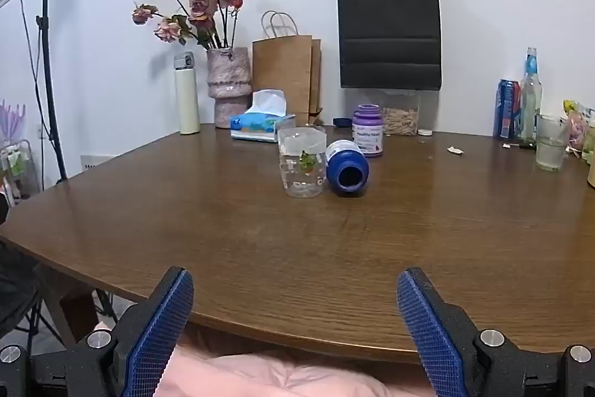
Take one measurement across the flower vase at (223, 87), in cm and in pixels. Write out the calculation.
Physical span ~ 12.5 cm
Edge pixels: (208, 89), (251, 86)
Apparent span = sqrt((251 - 208)**2 + (89 - 86)**2) = 43 px
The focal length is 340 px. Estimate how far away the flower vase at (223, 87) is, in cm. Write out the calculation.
Distance = focal length * physical span / apparent span = 340 * 12.5 / 43 = 98.8 cm
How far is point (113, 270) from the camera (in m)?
0.31
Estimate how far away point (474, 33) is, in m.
0.77
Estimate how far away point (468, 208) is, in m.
0.43
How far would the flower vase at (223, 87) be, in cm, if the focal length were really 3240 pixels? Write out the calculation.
Distance = focal length * physical span / apparent span = 3240 * 12.5 / 43 = 941.9 cm
